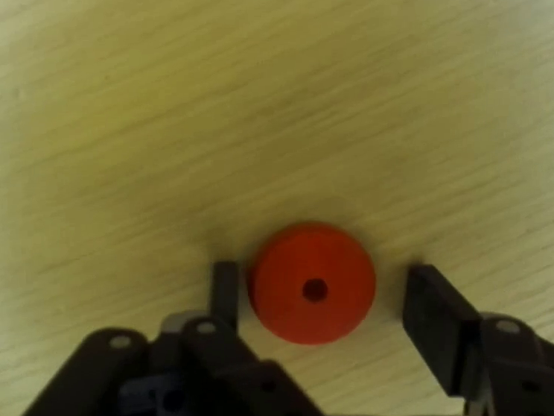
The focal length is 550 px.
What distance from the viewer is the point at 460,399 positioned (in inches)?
7.34

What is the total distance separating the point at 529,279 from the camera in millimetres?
178

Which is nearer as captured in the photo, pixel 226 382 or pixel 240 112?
pixel 226 382

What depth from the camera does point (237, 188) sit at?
160 mm

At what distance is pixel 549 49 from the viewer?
161 mm

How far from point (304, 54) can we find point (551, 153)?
0.079 metres

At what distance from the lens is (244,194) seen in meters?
0.161

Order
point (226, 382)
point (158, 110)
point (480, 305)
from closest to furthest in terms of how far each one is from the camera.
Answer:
point (226, 382) < point (158, 110) < point (480, 305)

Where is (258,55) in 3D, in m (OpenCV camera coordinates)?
(-0.005, -0.042, 0.152)

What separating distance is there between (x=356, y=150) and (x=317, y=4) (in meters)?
0.041

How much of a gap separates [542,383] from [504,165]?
8.3cm

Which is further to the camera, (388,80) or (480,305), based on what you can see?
(480,305)

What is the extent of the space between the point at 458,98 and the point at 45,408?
133 mm

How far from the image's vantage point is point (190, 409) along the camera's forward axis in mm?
116

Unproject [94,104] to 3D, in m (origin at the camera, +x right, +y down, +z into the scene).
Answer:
(-0.051, -0.029, 0.150)

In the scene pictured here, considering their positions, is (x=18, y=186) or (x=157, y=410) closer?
(x=157, y=410)

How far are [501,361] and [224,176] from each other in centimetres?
8.7

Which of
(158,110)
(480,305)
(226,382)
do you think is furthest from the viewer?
(480,305)

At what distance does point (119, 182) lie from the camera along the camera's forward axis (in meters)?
0.156

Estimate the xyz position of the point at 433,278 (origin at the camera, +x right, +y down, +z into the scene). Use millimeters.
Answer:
(43, 20, 155)

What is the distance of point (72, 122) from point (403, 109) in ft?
0.308

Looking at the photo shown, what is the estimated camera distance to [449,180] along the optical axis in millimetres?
167

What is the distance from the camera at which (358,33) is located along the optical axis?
0.154m
